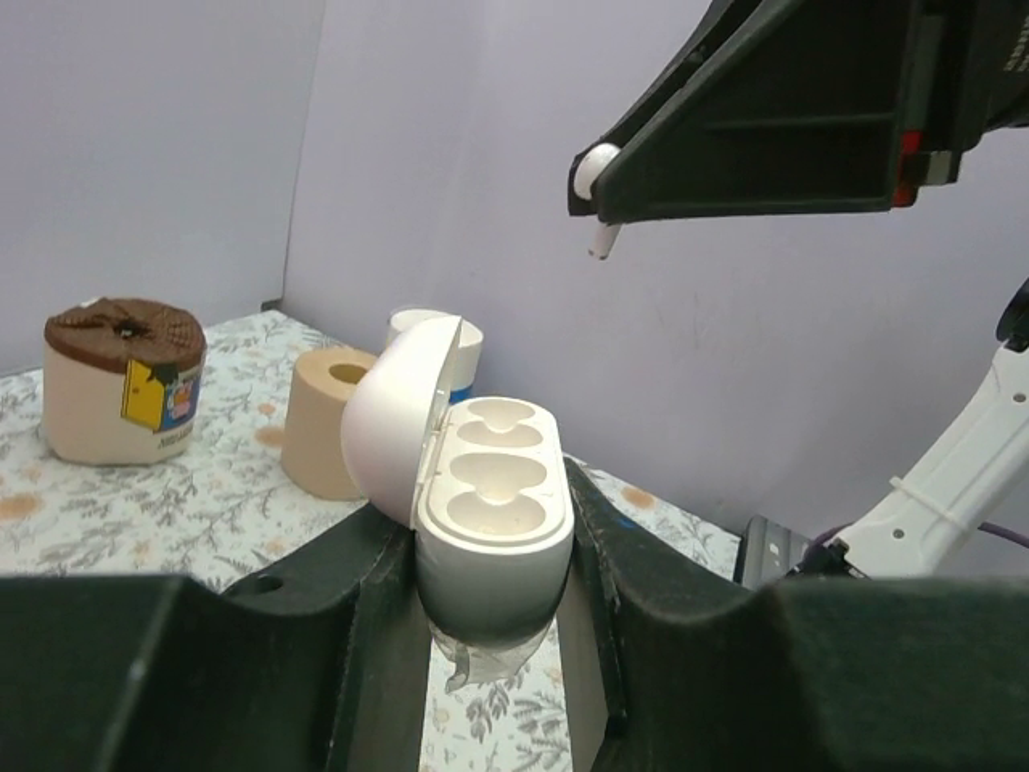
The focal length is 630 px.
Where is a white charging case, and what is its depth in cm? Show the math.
Location: (470, 473)
Edge pixels: (394, 340), (548, 621)
Size in pixels = sqrt((548 - 394)^2 + (621 - 340)^2) = 320 px
True size: about 5.4 cm
Distance = focal length * true size / size in pixels = 630 * 5.4 / 320 = 10.6 cm
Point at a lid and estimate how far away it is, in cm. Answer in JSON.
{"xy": [394, 410], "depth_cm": 10.0}
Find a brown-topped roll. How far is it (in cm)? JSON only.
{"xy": [105, 333], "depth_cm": 51.1}
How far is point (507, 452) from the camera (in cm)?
11.3
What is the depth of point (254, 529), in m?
0.524
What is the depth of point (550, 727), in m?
0.436
